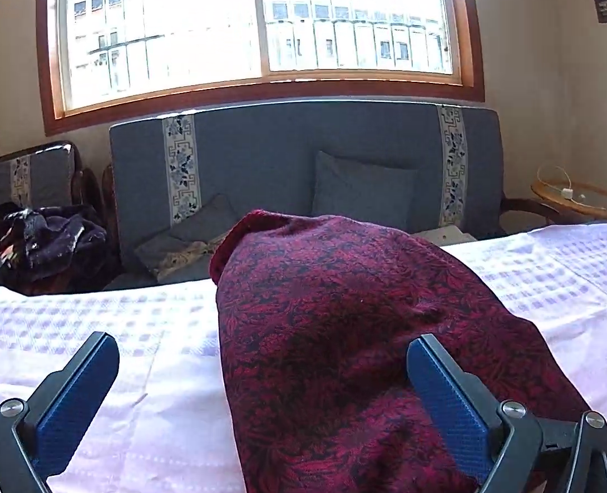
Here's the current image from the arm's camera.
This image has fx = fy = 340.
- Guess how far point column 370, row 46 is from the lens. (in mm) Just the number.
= 1413
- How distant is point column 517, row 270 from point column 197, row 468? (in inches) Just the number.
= 20.1
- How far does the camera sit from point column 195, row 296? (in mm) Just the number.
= 445
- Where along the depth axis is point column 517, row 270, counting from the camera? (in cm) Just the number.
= 47.2
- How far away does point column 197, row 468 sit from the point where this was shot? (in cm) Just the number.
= 21.4
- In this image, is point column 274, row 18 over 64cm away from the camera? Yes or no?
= yes
